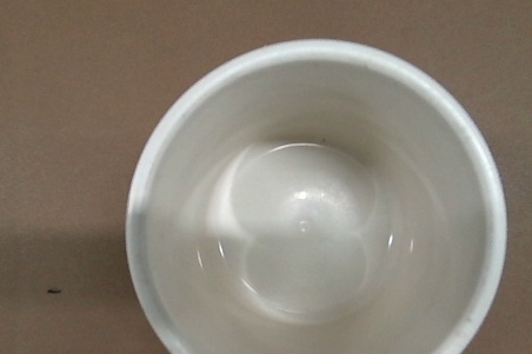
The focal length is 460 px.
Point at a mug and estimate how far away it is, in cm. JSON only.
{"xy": [317, 225], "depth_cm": 19.7}
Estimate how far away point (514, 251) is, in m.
0.20
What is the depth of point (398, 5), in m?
0.20
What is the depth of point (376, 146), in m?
0.17
